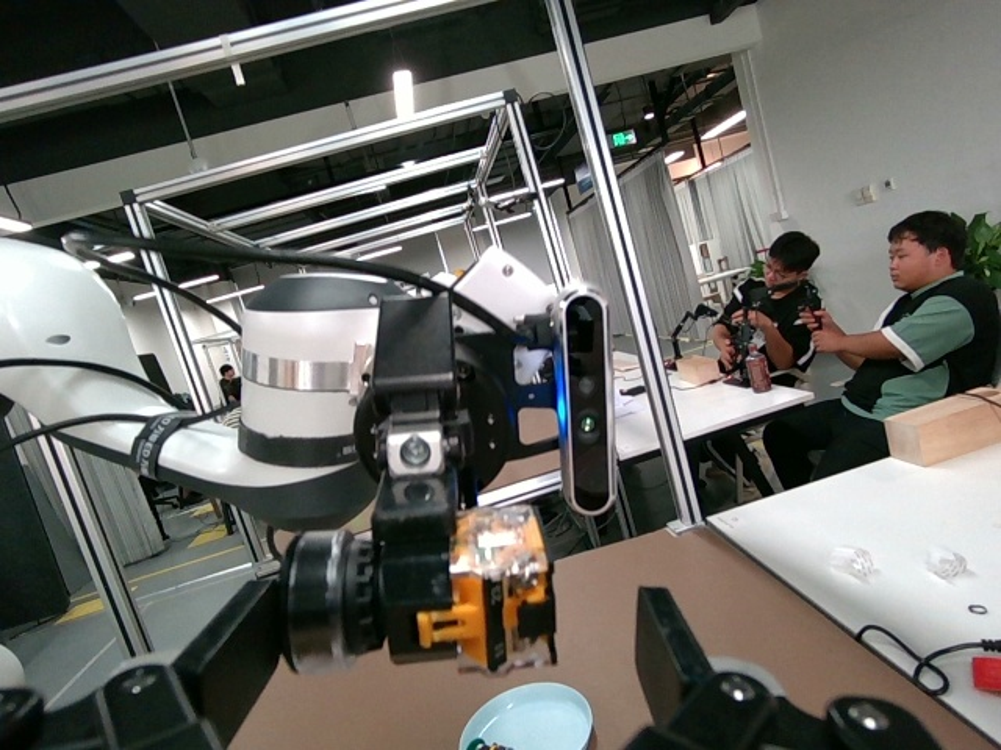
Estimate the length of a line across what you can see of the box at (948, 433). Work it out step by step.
Actual span: about 12.1 cm
Edges: (938, 402), (956, 455)
Span in pixels = sqrt((956 - 938)^2 + (455 - 402)^2) = 56 px
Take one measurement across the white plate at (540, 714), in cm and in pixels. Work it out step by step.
Actual span: about 16.9 cm
Edges: (473, 716), (591, 716)
Span in pixels = 591 - 473 = 118 px
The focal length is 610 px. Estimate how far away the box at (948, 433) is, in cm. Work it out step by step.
Distance = focal length * actual span / span in pixels = 610 * 12.1 / 56 = 131.8 cm
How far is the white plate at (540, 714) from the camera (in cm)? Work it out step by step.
Distance = focal length * actual span / span in pixels = 610 * 16.9 / 118 = 87.4 cm
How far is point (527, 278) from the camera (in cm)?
30.0
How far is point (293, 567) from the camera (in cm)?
15.4
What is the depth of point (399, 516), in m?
0.164
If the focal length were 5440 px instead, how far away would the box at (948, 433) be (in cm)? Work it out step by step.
Distance = focal length * actual span / span in pixels = 5440 * 12.1 / 56 = 1175.4 cm
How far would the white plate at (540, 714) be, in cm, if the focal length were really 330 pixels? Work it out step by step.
Distance = focal length * actual span / span in pixels = 330 * 16.9 / 118 = 47.3 cm
